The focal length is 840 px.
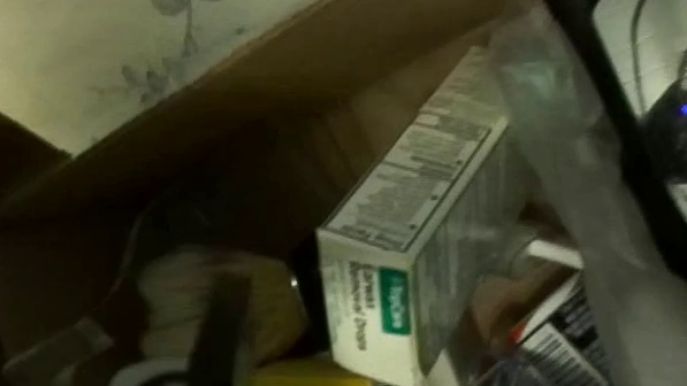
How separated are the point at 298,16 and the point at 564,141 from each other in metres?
0.076

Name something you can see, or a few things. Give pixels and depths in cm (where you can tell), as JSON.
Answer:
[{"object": "white box", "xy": [409, 241], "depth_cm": 19.5}, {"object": "clear plastic wrapper", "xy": [604, 241]}]

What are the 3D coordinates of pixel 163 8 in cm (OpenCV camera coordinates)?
(-7.2, -7.3, 33.5)

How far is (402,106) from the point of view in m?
0.302

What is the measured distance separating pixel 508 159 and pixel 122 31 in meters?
0.183

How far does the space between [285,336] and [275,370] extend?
0.013 m

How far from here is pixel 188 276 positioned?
280 millimetres

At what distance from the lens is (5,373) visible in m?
0.225

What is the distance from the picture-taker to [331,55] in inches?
9.99

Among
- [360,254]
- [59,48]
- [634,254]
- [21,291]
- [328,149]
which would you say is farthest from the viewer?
[59,48]

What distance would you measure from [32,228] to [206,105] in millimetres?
88

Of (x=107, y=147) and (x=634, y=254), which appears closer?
(x=634, y=254)

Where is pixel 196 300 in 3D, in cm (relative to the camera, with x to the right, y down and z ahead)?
(-4.9, 3.6, 28.0)

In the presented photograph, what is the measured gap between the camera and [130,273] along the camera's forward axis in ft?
1.031

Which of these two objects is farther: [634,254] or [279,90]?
[279,90]

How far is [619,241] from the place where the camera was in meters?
0.220

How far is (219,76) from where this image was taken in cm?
23.0

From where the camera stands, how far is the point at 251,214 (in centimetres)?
32.7
